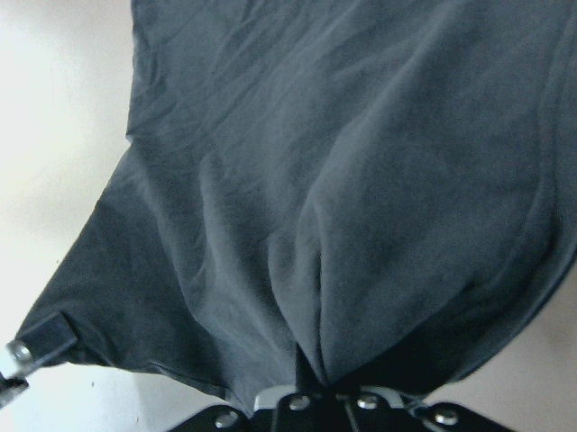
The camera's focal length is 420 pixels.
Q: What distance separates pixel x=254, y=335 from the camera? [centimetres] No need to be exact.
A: 26 centimetres or so.
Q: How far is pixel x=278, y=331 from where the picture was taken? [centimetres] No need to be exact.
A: 24 centimetres.
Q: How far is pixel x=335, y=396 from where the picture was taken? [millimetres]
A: 156 millimetres or so.
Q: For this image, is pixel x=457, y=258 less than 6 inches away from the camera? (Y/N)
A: N
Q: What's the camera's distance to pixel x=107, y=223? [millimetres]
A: Pixel x=107, y=223 sits about 373 millimetres away.
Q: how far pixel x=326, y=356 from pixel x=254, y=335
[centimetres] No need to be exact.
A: 9 centimetres or so.
